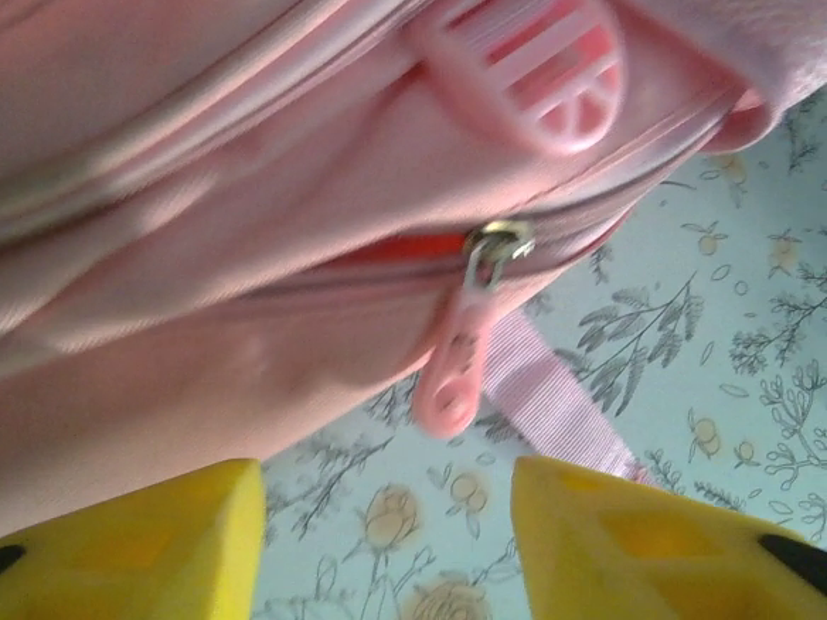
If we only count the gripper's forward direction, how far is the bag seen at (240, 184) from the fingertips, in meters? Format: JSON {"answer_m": 0.022}
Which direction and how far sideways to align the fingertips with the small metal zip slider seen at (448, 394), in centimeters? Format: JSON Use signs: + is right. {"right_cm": 1.2}
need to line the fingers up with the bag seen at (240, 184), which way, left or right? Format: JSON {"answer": "left"}
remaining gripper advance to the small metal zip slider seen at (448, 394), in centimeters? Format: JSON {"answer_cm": 1.9}
